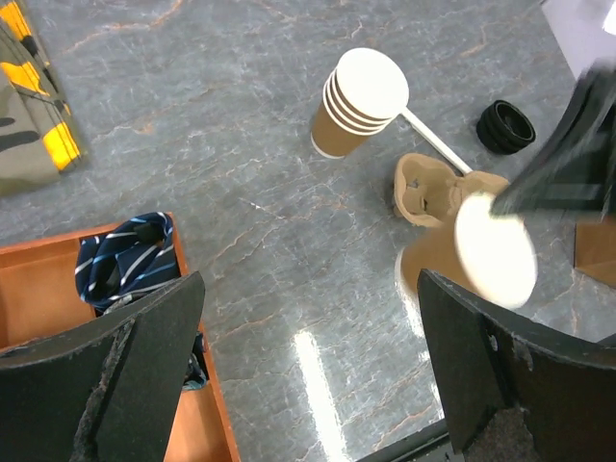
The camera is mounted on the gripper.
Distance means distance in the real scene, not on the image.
Prompt: Please determine how far apart the point at (263, 177) and the point at (25, 179) are.
Response: 24.8 cm

Prompt: What depth does the camera see the point at (162, 308) at?
Response: 11.1 cm

Prompt: Is it the point at (468, 149) or the point at (25, 179) that's farther from the camera?
Response: the point at (468, 149)

Prompt: How far is the point at (543, 170) from the point at (186, 70)?
Response: 43.2 cm

Prompt: How far away does the point at (186, 70) sit from the point where this was shot?
Response: 49.1 cm

